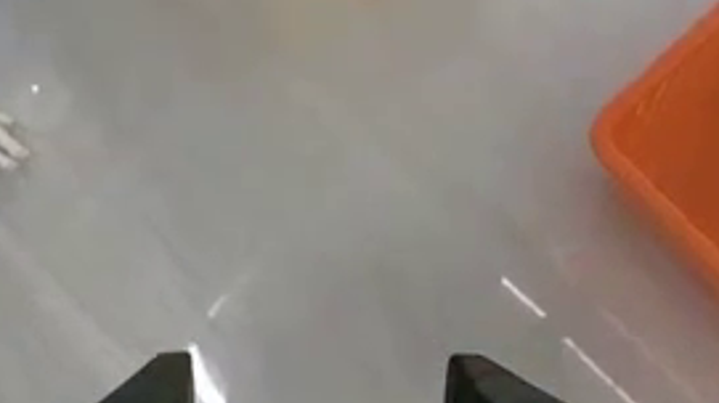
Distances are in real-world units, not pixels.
how far is it the point at (x=699, y=361) to the point at (x=75, y=364)
About 18.9 centimeters.
How far off is the point at (x=372, y=380) from whoever took this picture?
The point at (x=372, y=380) sits about 26.6 centimeters away.
The point at (x=202, y=226) is how far from the point at (x=595, y=274)?
About 12.0 centimeters, straight-line.
